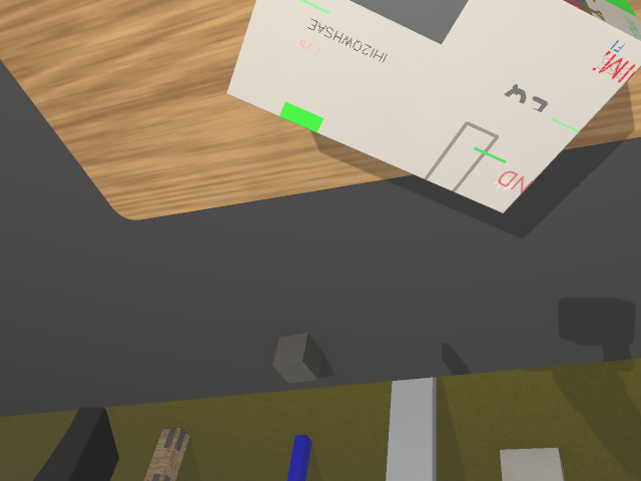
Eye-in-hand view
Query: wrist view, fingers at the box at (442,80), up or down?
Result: up
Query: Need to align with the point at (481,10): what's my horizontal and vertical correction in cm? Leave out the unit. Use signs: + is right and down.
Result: (+4.4, -6.4)
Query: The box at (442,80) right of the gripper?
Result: yes
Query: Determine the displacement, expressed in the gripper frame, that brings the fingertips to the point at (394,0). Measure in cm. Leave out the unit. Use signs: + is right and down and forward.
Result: (+1.3, -6.7, +13.7)
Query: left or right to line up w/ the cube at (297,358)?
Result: left
